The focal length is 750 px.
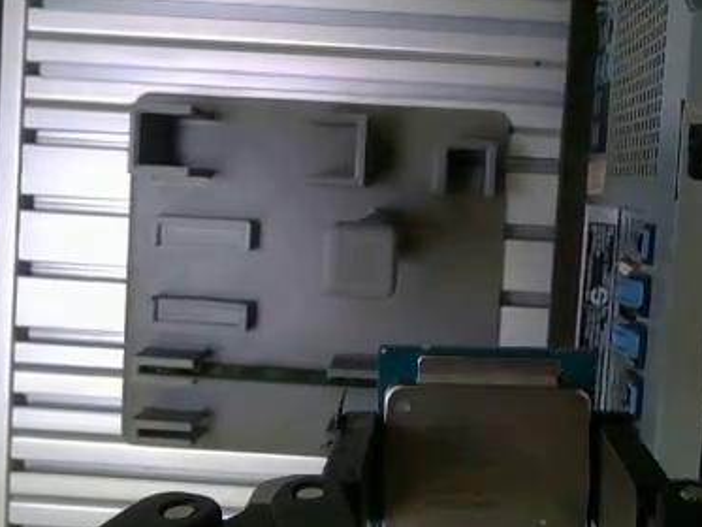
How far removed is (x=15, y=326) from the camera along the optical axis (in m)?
0.472

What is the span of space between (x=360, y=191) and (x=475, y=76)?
0.094 m

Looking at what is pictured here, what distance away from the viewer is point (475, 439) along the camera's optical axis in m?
0.156

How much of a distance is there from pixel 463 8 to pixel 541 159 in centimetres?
9.8

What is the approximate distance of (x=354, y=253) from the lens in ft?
0.969

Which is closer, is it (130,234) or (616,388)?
(616,388)

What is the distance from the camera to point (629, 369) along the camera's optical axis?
11.71 inches

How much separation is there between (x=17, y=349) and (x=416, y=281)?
0.245 metres

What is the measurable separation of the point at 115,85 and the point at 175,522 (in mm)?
388

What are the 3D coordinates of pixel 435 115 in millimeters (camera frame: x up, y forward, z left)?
(85, 421, -49)

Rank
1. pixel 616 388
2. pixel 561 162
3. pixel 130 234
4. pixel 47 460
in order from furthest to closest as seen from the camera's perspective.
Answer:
1. pixel 47 460
2. pixel 130 234
3. pixel 561 162
4. pixel 616 388

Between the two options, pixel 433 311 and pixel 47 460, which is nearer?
pixel 433 311

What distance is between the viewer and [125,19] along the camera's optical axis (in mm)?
443

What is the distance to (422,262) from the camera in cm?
43.1

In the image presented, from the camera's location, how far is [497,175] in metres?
0.423

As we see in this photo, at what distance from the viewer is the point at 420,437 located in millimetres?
157

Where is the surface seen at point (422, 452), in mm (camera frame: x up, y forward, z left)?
(-39, 158, -15)

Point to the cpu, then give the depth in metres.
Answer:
(486, 467), 0.156 metres
